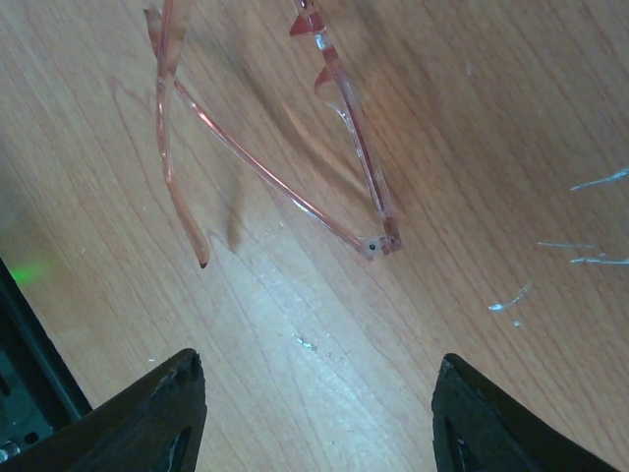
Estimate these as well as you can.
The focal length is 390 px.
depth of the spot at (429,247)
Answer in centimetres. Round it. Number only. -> 16
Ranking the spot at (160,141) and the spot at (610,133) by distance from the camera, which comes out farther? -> spot at (160,141)
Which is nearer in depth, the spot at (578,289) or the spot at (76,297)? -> spot at (578,289)
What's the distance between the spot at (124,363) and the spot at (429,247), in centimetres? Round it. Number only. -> 17
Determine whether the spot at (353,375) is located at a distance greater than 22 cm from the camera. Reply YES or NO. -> NO.
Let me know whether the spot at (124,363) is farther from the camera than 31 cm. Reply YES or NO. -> NO.
